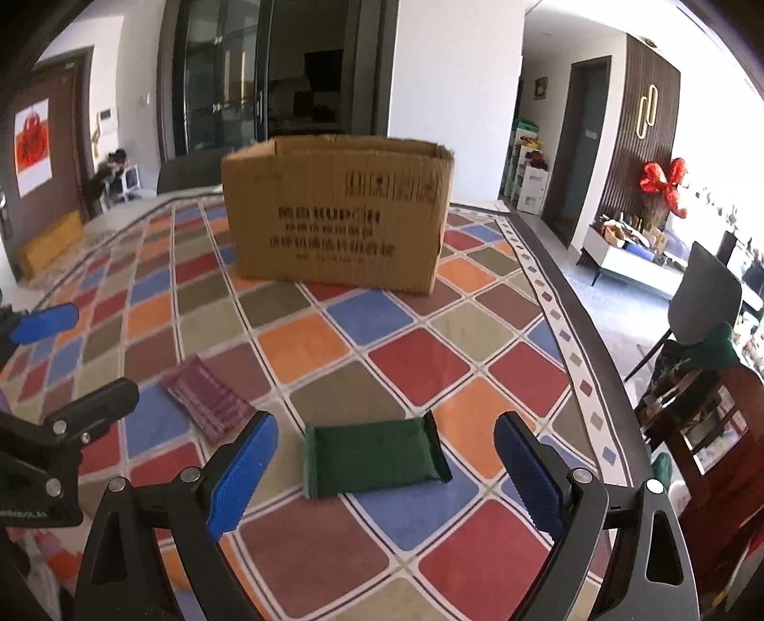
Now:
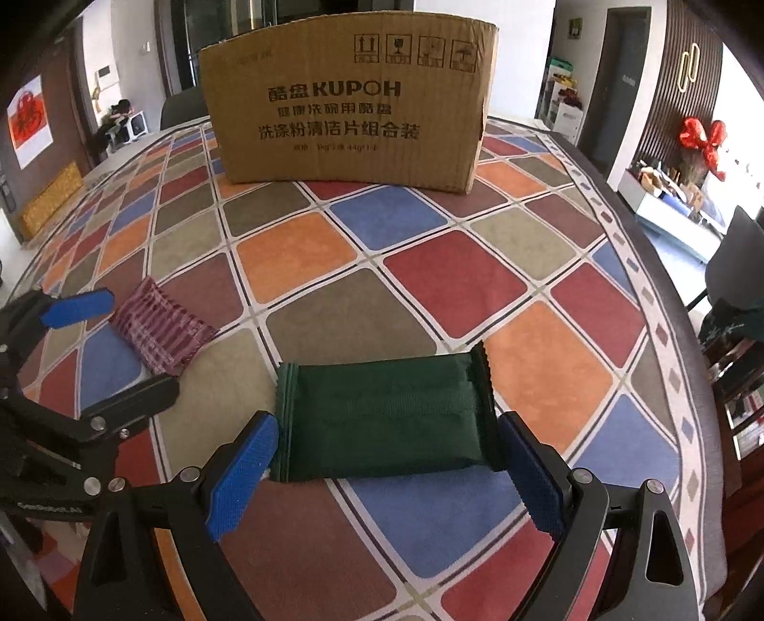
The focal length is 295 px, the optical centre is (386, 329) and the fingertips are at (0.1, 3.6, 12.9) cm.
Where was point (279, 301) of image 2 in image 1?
[297, 382]
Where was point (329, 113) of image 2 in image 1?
[325, 233]
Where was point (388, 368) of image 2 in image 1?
[374, 427]
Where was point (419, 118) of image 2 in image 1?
[394, 240]
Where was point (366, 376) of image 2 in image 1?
[360, 432]
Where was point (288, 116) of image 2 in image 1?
[293, 231]
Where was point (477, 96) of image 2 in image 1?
[436, 221]
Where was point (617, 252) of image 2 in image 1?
[551, 328]
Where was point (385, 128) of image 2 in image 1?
[368, 246]
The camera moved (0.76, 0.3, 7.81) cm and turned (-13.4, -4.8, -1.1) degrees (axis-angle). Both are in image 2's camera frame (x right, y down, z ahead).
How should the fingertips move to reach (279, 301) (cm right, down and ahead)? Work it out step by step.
Match in image 1: (297, 382)
Lens distortion: small
Without the rotation = (297, 382) rotated by (13.4, 4.8, 1.1) degrees = (324, 311)
Parallax in x = 324 - 279 = 45 px
Pixels from centre = 324 - 386 = -62 px
Depth = (focal length × move right - pixels from centre × move ahead) / parallax = (295 × 0.76 - (-62) × 7.81) / 45 = (224.2 - (-484.22)) / 45 = 708.42 / 45 = 15.7 cm
Right of the camera ≈ -6.0 cm
Down from the camera ≈ -1.6 cm
Offset = (right, down, depth) - fingertips = (-6.0, -1.6, 15.7) - (0.1, 3.6, 12.9) = (-6.1, -5.2, 2.8) cm
Would closing now pinch that exact spot? no
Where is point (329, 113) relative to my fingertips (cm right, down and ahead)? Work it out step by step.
Match in image 1: (325, 233)
Lens distortion: too large to triangulate
Depth by eye ≈ 17.6 cm
Right of the camera ≈ -4.3 cm
Down from the camera ≈ -16.2 cm
Offset = (right, down, depth) - fingertips = (-4.3, -16.2, 17.6) - (0.1, 3.6, 12.9) = (-4.4, -19.8, 4.7) cm
Would closing now pinch that exact spot? no
